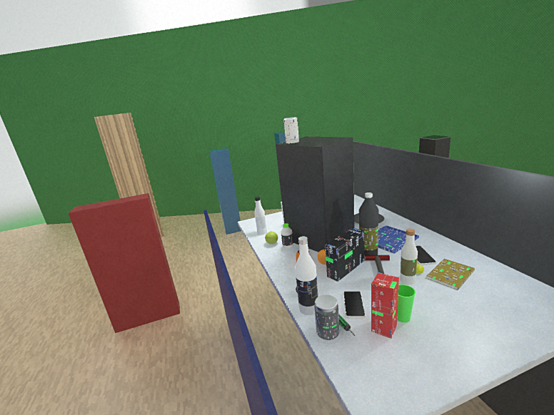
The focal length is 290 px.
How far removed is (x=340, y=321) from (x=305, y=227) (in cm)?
58.1

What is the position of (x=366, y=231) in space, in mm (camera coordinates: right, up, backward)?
(418, -112, -1360)

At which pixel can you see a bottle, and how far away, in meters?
(286, 237), 1.555 meters

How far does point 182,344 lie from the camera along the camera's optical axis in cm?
209.4

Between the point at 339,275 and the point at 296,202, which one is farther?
the point at 296,202

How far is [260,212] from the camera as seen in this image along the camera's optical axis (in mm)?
1719

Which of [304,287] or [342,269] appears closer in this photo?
[304,287]

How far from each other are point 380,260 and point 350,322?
15.79 inches

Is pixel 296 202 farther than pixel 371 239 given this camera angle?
Yes

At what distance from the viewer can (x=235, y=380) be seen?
1775mm

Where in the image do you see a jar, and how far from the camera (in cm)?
(327, 317), 93.0 cm

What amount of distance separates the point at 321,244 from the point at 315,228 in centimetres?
8.9

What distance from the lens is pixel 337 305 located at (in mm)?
947

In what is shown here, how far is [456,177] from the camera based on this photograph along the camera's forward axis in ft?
4.495

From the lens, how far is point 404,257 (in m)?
1.158

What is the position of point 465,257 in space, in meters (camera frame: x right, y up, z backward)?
(0.852, -0.226, -1.324)

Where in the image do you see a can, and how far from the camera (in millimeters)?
(291, 130), 1413 millimeters

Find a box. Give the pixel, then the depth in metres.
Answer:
(384,304), 0.915 metres

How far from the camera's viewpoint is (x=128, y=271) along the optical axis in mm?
2156

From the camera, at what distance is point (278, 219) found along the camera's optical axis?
6.445ft

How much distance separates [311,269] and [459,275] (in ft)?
2.107
